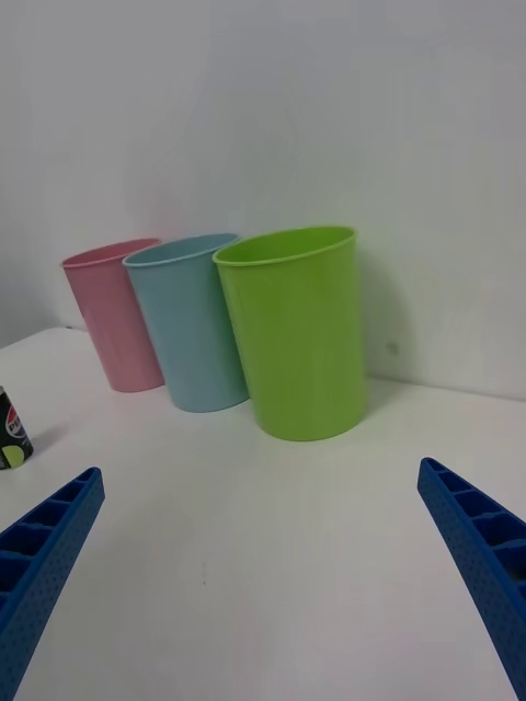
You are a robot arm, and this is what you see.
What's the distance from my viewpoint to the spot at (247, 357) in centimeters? 50.6 cm
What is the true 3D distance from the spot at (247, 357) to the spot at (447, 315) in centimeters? 24.6 cm
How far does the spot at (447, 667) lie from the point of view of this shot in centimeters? 27.6 cm
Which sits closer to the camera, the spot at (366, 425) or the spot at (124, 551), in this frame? the spot at (124, 551)
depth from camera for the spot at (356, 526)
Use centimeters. 38.9 cm
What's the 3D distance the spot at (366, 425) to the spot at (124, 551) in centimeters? 30.2 cm
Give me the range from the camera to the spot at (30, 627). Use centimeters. 9.9 cm
